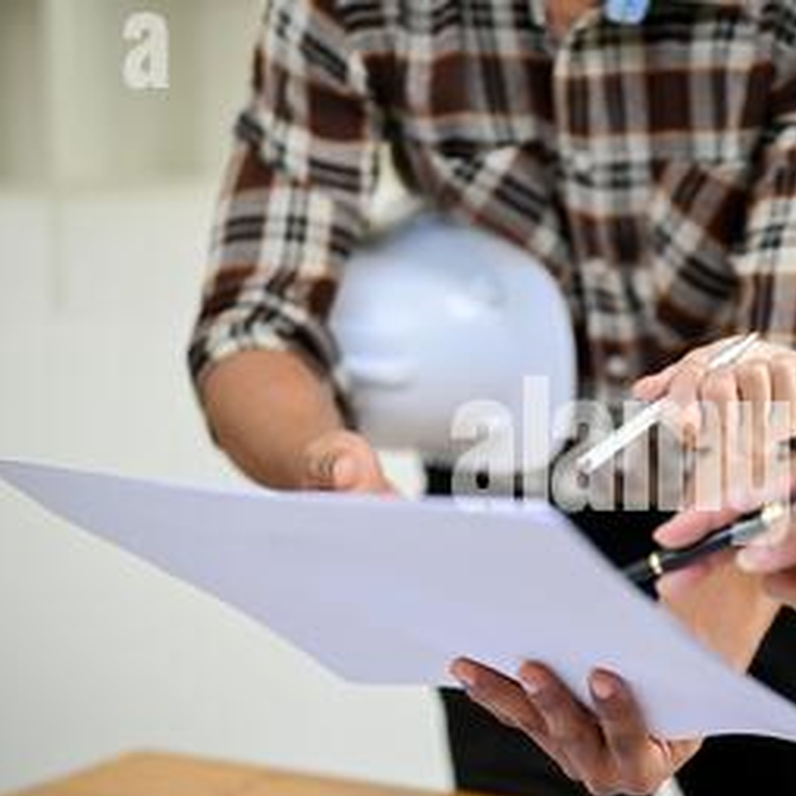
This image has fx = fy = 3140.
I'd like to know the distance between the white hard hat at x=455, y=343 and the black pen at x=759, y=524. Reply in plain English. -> In the real scene, the white hard hat at x=455, y=343 and the black pen at x=759, y=524 are separated by 50.6 cm, point to point.
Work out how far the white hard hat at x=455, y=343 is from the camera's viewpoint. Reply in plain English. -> The white hard hat at x=455, y=343 appears at a camera distance of 188.9 cm.
